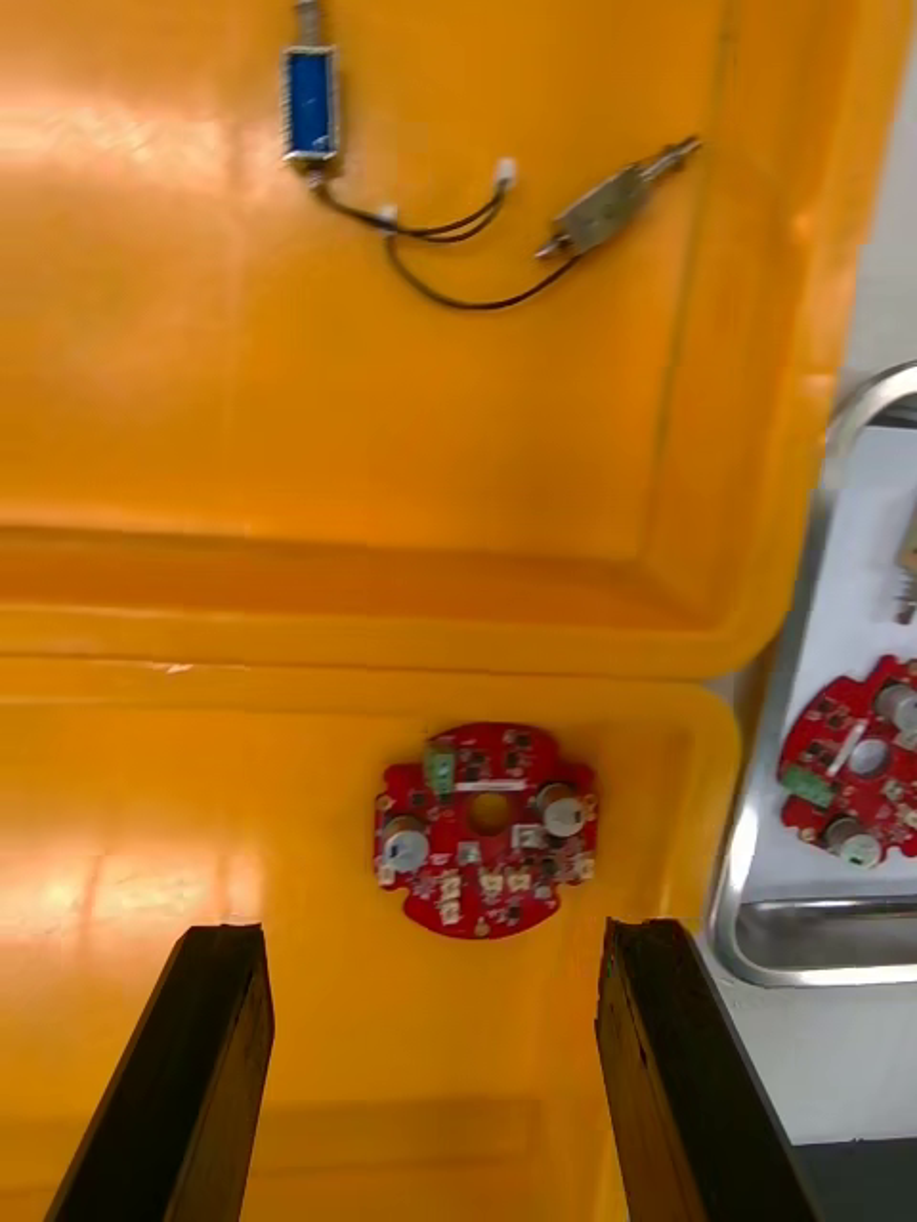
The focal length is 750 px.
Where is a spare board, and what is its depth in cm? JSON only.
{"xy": [488, 856], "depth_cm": 30.3}
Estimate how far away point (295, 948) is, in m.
0.316
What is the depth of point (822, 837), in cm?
32.4
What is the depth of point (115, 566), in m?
0.237
